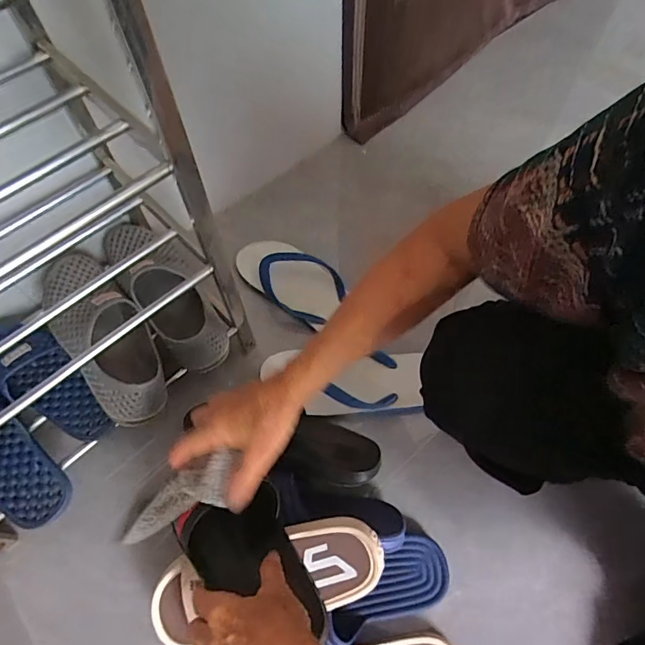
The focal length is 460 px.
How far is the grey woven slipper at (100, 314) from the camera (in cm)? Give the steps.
Edges: (54, 262), (157, 414)
Real size across the line of sight ~ 22.9 cm
Size in the image = sqrt((157 - 54)**2 + (414 - 262)**2) = 184 px
Depth = focal length * real size / size in the image = 460 * 22.9 / 184 = 57.2 cm
